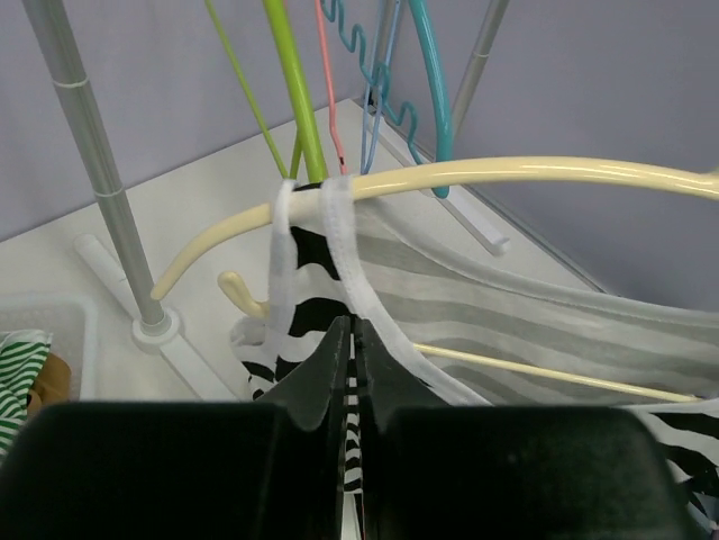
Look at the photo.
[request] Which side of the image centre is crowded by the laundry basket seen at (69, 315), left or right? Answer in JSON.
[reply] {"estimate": "left"}
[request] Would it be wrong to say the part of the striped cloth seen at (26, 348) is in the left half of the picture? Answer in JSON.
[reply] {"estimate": "no"}
